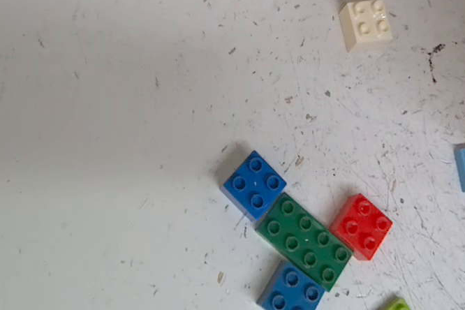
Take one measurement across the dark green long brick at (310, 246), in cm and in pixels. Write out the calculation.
Real size ~ 6.2 cm
Edge pixels: (268, 211), (341, 271)
Size in the image = sqrt((341 - 268)**2 + (271 - 211)**2) = 94 px
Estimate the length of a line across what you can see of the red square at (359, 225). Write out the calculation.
Real size ~ 3.4 cm
Edge pixels: (341, 211), (381, 243)
Size in the image = sqrt((381 - 341)**2 + (243 - 211)**2) = 51 px
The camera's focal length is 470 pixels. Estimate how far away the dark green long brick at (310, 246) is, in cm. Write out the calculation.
Depth = focal length * real size / size in the image = 470 * 6.2 / 94 = 31.0 cm
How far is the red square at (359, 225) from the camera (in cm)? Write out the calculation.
Depth = focal length * real size / size in the image = 470 * 3.4 / 51 = 31.3 cm
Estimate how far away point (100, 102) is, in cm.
31.5
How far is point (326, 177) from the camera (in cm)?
34.1
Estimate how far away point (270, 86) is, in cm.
34.6
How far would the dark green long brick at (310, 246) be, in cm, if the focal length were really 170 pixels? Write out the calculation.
Depth = focal length * real size / size in the image = 170 * 6.2 / 94 = 11.2 cm
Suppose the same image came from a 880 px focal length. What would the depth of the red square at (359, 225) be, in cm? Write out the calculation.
Depth = focal length * real size / size in the image = 880 * 3.4 / 51 = 58.7 cm
